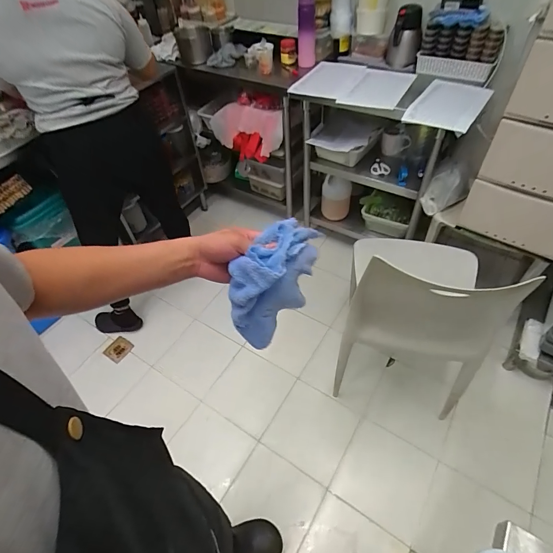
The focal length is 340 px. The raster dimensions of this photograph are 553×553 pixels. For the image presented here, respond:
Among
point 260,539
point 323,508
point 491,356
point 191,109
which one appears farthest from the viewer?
point 191,109

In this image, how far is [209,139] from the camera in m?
1.918

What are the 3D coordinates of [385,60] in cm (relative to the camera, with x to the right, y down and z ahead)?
(47.4, -93.9, 148.8)

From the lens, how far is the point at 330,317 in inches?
73.76

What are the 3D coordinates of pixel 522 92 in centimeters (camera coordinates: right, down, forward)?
(68.9, -51.6, 96.1)

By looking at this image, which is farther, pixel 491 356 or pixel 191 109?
pixel 191 109

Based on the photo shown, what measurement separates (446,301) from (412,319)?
0.405 feet

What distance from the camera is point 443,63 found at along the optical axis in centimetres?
131.3

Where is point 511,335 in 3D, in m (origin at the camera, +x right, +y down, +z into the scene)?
(0.976, 0.246, 1.425)

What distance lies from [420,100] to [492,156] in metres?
0.314

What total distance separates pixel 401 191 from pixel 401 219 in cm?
20.6

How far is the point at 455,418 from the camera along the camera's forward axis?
1.305 meters

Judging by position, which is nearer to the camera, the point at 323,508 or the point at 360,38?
the point at 323,508

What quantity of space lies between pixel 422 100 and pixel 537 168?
16.93 inches

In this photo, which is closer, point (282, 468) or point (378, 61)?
point (282, 468)

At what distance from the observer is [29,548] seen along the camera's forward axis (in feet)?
0.625

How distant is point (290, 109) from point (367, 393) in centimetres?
123.2

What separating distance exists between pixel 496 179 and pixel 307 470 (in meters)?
1.200

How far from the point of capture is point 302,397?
1415mm

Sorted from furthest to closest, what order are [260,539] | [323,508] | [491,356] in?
[491,356], [323,508], [260,539]

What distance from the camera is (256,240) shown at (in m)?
0.469

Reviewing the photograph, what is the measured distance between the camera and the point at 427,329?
1058 millimetres

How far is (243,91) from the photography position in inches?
61.23
